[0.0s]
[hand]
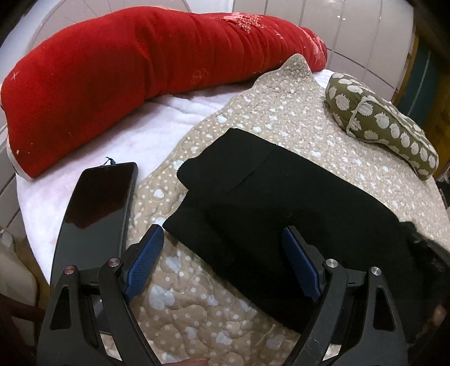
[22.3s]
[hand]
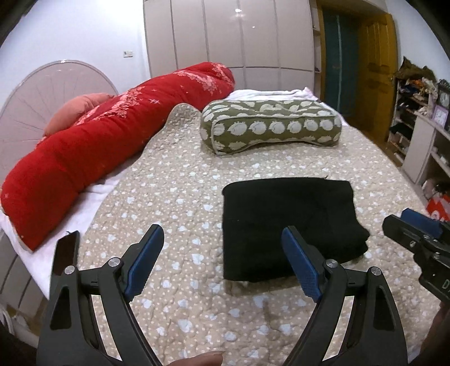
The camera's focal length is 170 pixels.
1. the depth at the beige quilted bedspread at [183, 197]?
32.3cm
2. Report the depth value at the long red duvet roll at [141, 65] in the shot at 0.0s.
16.3cm
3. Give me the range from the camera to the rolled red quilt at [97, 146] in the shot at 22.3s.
34.7cm
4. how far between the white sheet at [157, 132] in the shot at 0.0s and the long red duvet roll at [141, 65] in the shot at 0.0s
9.7cm
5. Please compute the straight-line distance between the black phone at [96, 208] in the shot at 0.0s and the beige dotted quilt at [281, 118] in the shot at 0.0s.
29.1cm
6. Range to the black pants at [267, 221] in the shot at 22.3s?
19.9cm
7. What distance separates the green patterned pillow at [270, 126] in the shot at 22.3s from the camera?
40.1cm
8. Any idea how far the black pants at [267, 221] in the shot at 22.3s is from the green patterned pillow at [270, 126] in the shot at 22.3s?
28.1cm
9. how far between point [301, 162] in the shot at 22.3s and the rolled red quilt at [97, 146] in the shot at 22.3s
50.6cm
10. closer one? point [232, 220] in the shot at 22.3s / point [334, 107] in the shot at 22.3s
point [232, 220] in the shot at 22.3s
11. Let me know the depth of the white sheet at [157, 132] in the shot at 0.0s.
21.2cm
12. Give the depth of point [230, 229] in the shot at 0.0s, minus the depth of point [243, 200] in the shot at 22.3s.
-10.3cm
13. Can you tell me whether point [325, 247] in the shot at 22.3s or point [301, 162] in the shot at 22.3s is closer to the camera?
point [325, 247] in the shot at 22.3s
